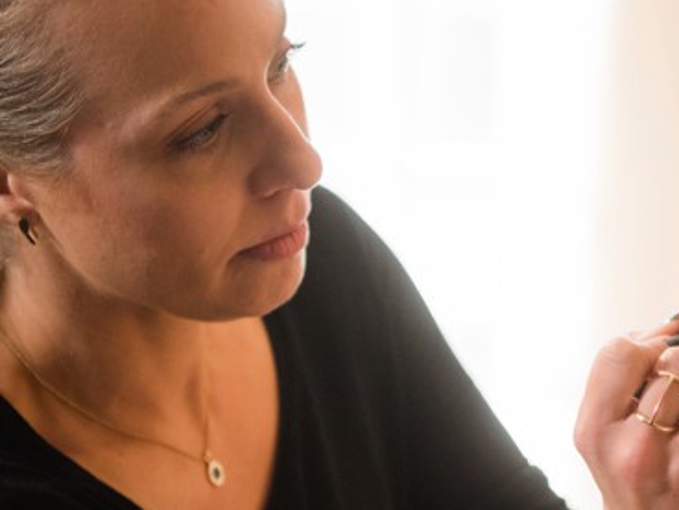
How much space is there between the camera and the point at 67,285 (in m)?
1.35

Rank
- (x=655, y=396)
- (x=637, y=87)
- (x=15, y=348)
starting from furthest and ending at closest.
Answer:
(x=637, y=87) > (x=15, y=348) > (x=655, y=396)

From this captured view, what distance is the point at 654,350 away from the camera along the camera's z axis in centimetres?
113

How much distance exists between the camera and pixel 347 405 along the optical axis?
1514 millimetres

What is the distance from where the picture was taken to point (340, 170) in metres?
3.20

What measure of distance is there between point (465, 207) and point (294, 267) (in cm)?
197

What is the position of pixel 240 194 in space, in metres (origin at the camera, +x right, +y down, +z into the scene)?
(-0.07, -0.04, 1.24)

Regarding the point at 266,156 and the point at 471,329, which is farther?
the point at 471,329

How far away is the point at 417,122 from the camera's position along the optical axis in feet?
10.6

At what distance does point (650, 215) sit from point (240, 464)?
174cm

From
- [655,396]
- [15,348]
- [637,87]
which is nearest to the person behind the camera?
[655,396]

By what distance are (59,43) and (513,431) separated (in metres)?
2.12

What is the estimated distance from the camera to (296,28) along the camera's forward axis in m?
3.24

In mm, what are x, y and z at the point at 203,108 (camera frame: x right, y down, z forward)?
(-91, -100, 1207)

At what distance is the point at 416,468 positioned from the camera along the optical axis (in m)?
1.54

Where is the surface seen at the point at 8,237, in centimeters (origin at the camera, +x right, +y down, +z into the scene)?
(-25, -1, 138)

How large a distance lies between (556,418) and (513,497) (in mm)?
1726

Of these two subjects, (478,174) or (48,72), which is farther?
(478,174)

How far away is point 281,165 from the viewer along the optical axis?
1234mm

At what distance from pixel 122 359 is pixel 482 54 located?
1.93m

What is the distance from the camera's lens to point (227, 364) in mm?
1506

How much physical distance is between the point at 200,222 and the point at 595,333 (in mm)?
1930
